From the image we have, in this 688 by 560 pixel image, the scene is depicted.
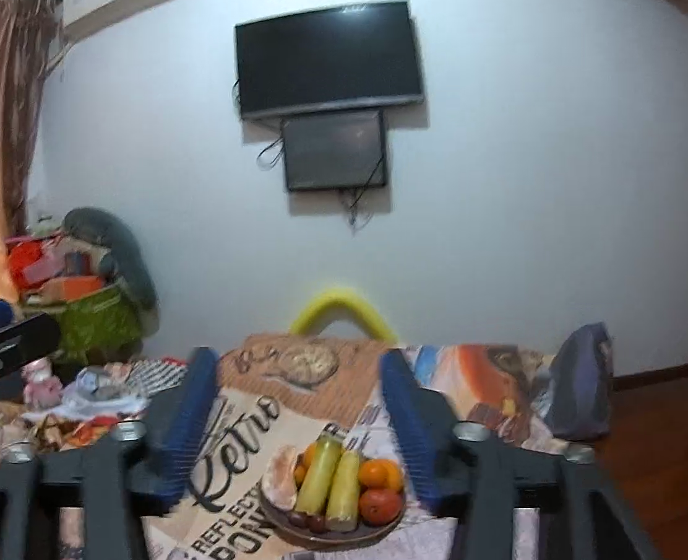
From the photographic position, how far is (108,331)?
1.473 meters

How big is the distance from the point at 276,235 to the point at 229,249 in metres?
0.228

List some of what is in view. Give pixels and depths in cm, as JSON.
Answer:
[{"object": "red tomato", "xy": [379, 505], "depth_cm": 39.0}]

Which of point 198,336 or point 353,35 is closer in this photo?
point 353,35

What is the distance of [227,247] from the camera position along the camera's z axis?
1.593 m

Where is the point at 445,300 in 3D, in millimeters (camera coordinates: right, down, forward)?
(412, 83, 1519)

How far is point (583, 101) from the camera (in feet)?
4.053

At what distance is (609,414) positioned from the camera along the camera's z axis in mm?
1204

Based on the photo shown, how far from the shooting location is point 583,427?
46.02 inches

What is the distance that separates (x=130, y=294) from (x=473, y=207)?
1.541 m

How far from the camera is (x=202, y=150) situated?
4.953 feet

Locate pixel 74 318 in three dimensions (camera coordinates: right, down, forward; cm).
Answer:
(-109.9, 17.0, 128.8)

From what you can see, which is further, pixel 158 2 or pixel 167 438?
pixel 158 2

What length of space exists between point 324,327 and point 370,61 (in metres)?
1.077

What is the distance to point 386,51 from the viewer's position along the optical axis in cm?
125.1

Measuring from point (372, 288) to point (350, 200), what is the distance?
1.186 ft

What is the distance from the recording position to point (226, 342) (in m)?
1.702

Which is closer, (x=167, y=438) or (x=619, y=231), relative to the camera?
(x=167, y=438)
